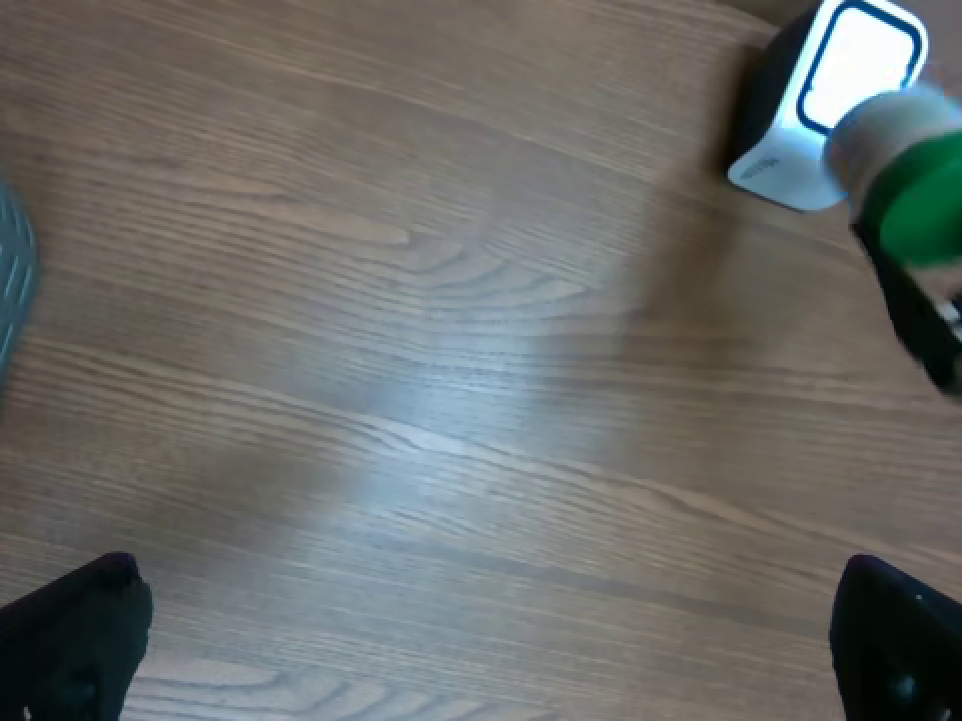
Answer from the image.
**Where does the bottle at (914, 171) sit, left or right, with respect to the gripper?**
Right!

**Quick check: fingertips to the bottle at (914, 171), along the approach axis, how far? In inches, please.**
Something like 9.3 in.

